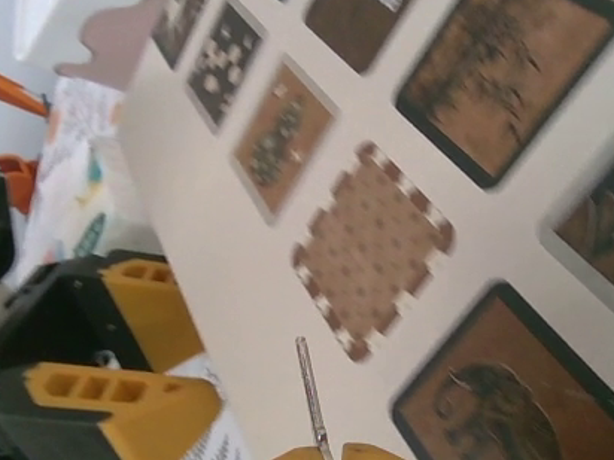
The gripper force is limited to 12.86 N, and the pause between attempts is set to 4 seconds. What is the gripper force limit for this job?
The gripper force limit is 12.86 N.
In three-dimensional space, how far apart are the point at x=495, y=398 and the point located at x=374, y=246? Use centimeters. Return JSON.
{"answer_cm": 4}
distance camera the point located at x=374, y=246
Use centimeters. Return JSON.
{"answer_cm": 13}
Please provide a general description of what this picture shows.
The picture shows a tilted view of a pale surface bearing several brown, patterned rectangular pieces or images, with black and yellow parts at the left and a thin metallic rod near the bottom.
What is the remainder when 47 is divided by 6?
Five
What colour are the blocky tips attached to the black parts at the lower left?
They are yellow.
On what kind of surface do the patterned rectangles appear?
A pale, off-white surface
